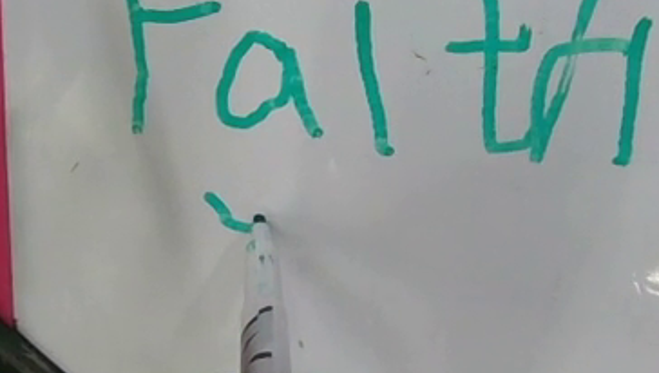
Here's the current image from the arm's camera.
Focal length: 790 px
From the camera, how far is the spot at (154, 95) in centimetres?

Approx. 17.4 cm.

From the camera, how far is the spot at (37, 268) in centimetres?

Approx. 19.9 cm.

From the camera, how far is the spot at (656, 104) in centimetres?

Approx. 17.0 cm.

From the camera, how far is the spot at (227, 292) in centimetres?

Approx. 20.1 cm.

